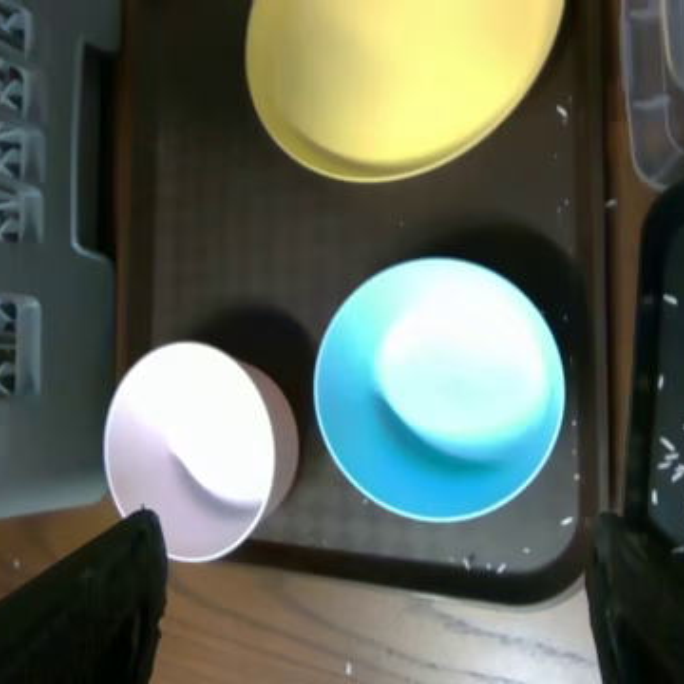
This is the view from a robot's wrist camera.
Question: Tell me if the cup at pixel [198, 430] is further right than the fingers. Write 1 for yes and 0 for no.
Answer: 0

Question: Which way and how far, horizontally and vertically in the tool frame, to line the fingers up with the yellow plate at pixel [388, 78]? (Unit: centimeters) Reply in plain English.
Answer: The alignment correction needed for the yellow plate at pixel [388, 78] in the gripper's frame is 0.9 cm right and 6.1 cm up.

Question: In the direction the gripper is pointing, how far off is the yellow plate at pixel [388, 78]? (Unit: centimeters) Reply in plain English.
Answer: Along where the gripper points, the separation between its tips and the yellow plate at pixel [388, 78] is 30.8 cm.

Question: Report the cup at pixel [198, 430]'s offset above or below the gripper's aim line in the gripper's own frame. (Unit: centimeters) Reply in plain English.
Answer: The TCP, moving up or down in the tool frame to center on the cup at pixel [198, 430], needs to go 14.1 cm down.

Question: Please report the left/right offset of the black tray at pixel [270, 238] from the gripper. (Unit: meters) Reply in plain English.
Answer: The lateral move that lines the hand up with the black tray at pixel [270, 238] is 0.062 m left.

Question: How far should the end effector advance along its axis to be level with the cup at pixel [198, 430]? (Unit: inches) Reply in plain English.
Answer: The fingertips would come level with the cup at pixel [198, 430] after a forward move of 10.1 in.

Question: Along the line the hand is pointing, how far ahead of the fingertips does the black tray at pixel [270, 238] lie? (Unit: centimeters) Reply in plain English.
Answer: The axial distance from the jaws to the black tray at pixel [270, 238] is 29.9 cm.

